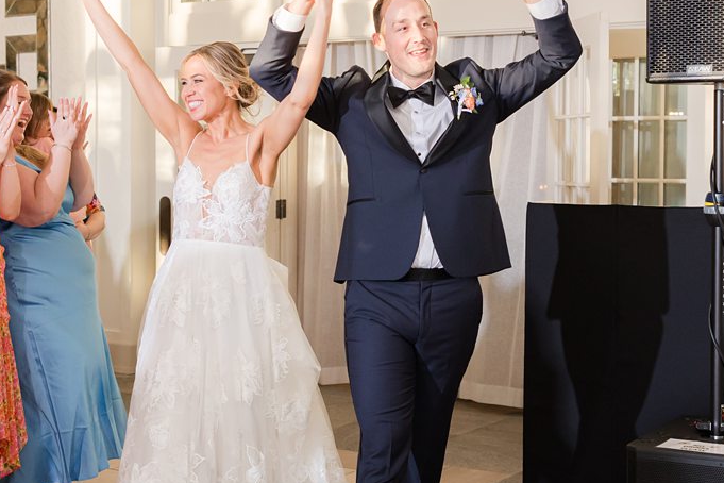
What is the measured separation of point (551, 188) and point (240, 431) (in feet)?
12.1

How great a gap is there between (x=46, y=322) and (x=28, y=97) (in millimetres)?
760

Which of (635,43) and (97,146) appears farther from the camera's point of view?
(97,146)

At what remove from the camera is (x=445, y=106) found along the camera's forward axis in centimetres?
344

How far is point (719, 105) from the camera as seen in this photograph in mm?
4115

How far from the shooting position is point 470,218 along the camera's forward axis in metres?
3.40

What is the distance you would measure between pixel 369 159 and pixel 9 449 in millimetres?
1534

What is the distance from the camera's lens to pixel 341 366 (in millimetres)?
7714

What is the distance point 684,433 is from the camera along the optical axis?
3959 millimetres

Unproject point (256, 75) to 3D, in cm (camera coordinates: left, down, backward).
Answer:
(28, -44, -345)

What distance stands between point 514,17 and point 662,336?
273 centimetres

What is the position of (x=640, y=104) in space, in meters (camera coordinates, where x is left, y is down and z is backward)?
(-1.42, -0.70, -6.66)

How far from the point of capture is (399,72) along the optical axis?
3475mm

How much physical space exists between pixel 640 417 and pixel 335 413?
8.75ft

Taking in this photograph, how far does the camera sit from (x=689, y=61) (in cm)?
418

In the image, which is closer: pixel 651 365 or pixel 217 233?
pixel 217 233

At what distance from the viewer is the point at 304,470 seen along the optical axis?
12.1ft

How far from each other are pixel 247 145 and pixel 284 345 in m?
0.56

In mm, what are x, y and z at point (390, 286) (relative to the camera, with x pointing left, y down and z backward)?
(-73, 115, -3357)

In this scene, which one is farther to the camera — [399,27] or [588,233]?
[588,233]

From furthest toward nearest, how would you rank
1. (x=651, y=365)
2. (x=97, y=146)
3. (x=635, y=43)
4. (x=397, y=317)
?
(x=97, y=146), (x=635, y=43), (x=651, y=365), (x=397, y=317)

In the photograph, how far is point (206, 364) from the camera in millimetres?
3483

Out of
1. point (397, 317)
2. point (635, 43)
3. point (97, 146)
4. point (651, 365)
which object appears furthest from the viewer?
point (97, 146)
